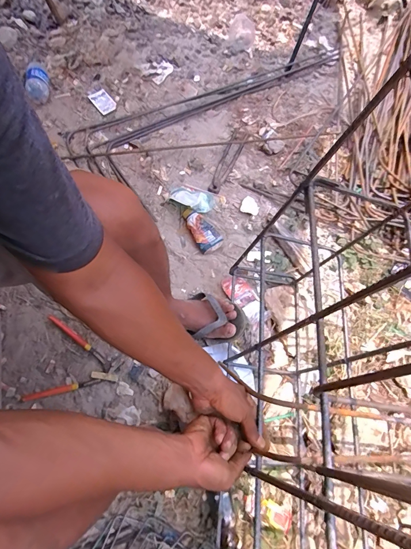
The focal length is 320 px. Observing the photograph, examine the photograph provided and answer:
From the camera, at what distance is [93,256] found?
0.321 metres

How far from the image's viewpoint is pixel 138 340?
386 mm

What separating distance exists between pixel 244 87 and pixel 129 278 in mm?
971

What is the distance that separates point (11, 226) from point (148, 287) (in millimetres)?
159

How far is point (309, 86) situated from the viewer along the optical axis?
1.083 metres

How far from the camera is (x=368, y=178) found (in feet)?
3.131

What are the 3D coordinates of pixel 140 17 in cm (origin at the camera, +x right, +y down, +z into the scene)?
(-22.9, -89.8, 112.3)

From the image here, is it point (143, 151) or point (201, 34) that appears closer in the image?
point (143, 151)

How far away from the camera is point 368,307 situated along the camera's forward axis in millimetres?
851

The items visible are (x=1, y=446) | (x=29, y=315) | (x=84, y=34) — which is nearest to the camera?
(x=1, y=446)

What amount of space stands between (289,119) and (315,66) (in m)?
0.239

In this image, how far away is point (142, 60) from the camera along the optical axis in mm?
1078

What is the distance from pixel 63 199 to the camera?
280 mm

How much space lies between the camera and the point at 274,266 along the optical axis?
888 millimetres

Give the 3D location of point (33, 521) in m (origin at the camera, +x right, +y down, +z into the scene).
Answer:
(-0.175, 0.251, 0.326)

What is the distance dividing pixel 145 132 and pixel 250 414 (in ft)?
2.812

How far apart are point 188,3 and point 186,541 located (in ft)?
5.346

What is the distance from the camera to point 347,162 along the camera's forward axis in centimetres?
98.9

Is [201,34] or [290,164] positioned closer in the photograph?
[290,164]

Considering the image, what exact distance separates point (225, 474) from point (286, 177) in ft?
2.687

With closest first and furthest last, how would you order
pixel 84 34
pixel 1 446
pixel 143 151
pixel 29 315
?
1. pixel 1 446
2. pixel 29 315
3. pixel 143 151
4. pixel 84 34

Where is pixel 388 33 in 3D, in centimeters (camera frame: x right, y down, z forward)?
(66.2, -87.0, 115.9)

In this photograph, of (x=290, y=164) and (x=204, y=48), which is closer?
(x=290, y=164)
